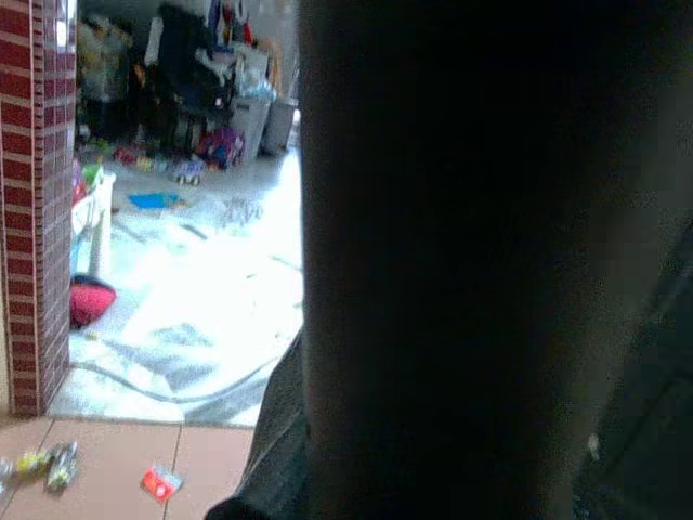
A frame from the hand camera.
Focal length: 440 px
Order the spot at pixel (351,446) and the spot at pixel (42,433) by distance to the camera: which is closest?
the spot at pixel (351,446)
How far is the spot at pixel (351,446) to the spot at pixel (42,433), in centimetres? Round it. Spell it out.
one hundred eighteen centimetres
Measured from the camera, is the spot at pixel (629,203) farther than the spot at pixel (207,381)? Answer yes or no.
no
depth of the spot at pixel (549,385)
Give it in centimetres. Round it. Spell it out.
seven centimetres
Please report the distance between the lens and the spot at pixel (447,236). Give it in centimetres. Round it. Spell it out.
six centimetres
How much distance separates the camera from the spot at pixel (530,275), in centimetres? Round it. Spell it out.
six centimetres
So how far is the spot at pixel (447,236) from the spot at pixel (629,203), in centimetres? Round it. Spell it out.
two centimetres
